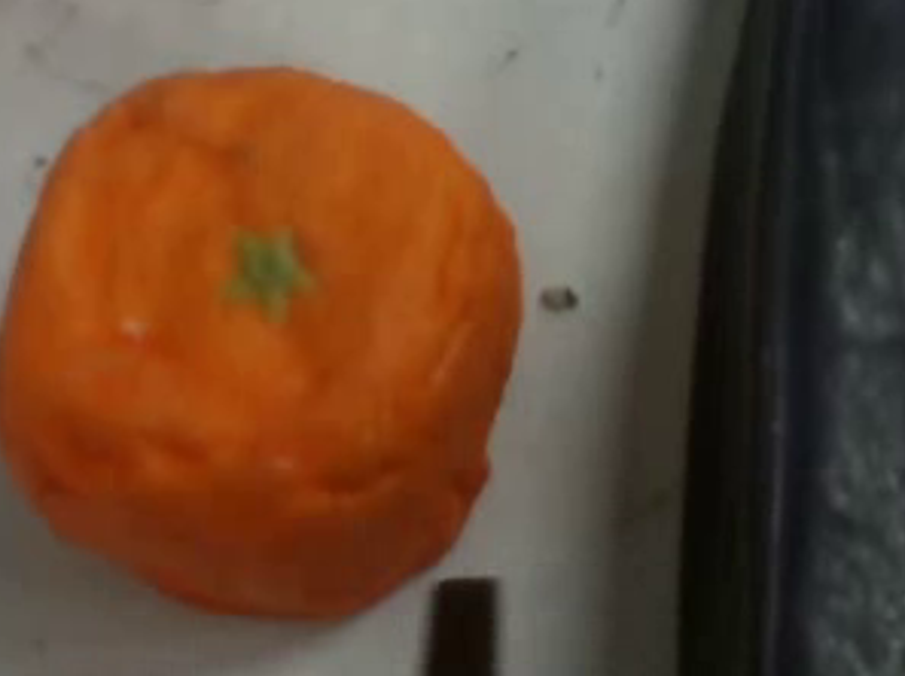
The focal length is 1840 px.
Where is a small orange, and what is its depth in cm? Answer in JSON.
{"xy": [263, 324], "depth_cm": 18.6}
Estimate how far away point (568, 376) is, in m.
0.23
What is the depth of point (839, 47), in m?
0.22
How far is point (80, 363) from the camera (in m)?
0.18
